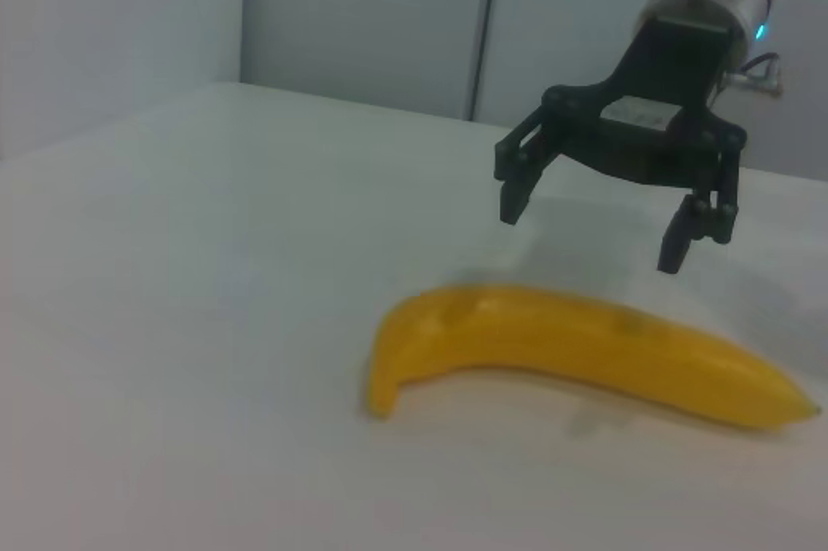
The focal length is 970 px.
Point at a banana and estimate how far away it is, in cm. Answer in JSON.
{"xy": [574, 351], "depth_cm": 44.8}
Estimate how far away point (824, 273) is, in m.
0.614
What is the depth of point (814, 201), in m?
0.753
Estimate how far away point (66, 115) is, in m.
0.746
